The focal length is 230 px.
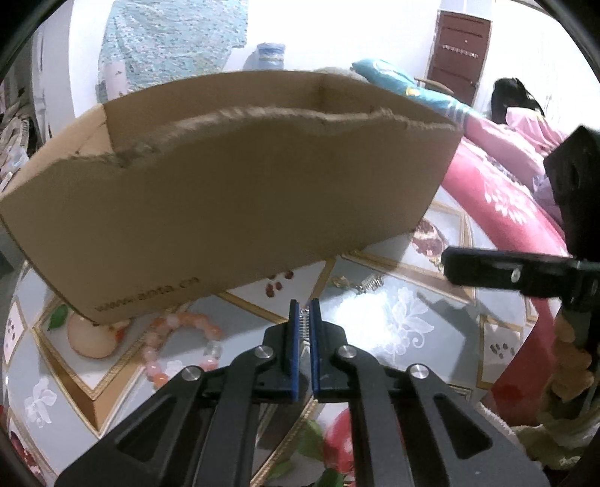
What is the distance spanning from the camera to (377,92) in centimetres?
18.9

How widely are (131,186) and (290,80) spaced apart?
267mm

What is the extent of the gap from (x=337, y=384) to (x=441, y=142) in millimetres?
161

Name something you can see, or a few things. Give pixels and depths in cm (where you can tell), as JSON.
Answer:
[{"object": "patterned table", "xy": [394, 321], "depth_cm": 14.3}, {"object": "pink bead bracelet", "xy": [180, 337]}, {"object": "small silver clip", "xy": [305, 323]}, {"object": "cardboard box", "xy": [233, 195], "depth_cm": 9.4}]

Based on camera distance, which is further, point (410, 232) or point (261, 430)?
point (410, 232)

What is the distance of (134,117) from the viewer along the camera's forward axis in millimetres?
182

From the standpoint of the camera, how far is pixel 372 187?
131 millimetres

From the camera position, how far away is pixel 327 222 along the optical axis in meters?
0.139

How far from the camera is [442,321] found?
0.145 meters

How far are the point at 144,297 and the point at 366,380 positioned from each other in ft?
0.417

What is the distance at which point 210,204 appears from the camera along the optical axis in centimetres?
9.2

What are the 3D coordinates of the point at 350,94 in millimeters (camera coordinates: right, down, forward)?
(60, -189, 224)

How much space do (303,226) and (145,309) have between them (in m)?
0.115

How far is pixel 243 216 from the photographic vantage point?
10.6 cm

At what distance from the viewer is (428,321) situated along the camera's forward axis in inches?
5.70

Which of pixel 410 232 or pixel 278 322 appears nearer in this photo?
pixel 278 322

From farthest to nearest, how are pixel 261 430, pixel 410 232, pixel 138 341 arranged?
pixel 410 232 > pixel 138 341 > pixel 261 430

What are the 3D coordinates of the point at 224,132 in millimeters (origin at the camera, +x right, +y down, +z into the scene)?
(-27, -43, 71)
